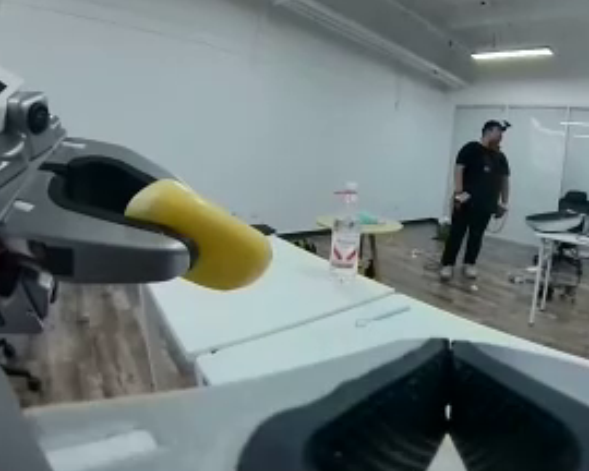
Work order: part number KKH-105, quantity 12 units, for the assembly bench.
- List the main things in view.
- In view are grey grippers, a yellow object, a clear bottle with a red and white label, white tables, a small round table, a standing person in black and a ceiling light.
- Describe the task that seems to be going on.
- A robot gripper is holding a smooth yellow object above a white table.
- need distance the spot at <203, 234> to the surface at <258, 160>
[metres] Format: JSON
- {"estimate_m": 3.89}
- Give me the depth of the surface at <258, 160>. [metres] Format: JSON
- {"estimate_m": 3.98}
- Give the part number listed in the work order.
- KKH-105
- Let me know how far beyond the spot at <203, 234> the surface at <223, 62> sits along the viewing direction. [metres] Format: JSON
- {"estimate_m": 3.30}
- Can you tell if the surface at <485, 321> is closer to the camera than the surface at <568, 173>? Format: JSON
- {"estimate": true}
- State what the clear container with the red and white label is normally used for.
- It is a bottle, normally used for holding a drink such as water.
